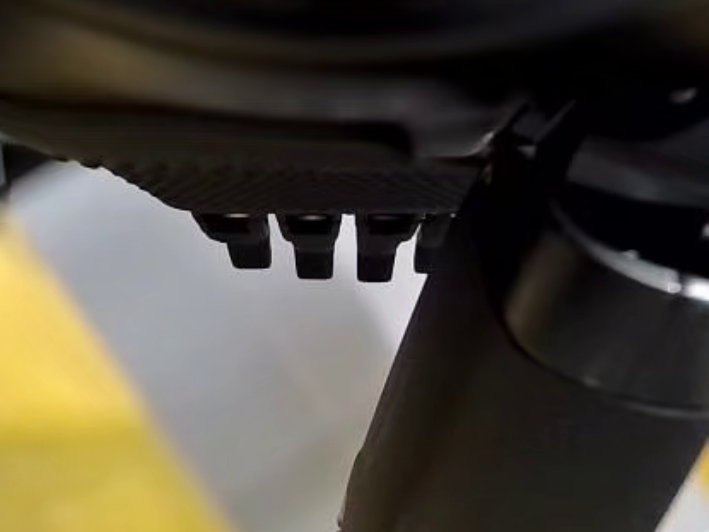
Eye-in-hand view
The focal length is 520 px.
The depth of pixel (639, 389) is 5 cm.
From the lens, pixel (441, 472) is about 6 cm away.
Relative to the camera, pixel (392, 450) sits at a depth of 7 cm.
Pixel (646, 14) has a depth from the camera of 5 cm.
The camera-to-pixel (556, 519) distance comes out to 6 cm.
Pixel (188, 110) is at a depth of 6 cm.
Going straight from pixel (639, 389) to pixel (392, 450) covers 3 cm.
